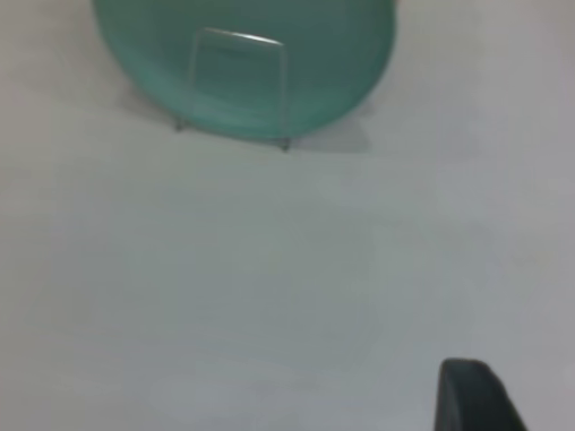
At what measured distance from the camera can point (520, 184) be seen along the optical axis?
0.548 meters

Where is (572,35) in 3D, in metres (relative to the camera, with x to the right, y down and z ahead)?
(0.260, -0.164, 0.652)

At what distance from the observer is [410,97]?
588 mm

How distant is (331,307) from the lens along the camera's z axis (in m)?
0.470

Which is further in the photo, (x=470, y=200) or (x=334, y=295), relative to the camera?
(x=470, y=200)

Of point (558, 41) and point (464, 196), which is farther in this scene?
point (558, 41)

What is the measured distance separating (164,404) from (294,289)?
118 mm

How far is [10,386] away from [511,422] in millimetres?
382

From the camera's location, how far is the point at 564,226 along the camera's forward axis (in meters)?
0.530

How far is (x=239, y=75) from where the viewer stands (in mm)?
540

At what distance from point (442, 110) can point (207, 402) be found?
1.029ft

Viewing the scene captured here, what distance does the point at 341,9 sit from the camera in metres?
0.506

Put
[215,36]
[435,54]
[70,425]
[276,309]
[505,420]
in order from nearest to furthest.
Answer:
[505,420] → [70,425] → [276,309] → [215,36] → [435,54]

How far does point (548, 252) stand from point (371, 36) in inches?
8.02

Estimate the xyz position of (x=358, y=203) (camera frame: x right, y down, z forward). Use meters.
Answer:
(0.053, -0.009, 0.522)

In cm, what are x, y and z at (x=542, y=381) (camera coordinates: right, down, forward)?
(16.7, 10.9, 45.7)

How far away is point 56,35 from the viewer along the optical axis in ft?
1.911

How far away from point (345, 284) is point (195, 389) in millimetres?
128

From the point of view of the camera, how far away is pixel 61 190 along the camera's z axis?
1.635ft

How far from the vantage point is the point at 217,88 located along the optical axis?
21.38 inches

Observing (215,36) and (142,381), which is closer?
(142,381)

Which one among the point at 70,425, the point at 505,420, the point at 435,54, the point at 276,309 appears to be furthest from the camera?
the point at 435,54

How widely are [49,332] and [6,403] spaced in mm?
50
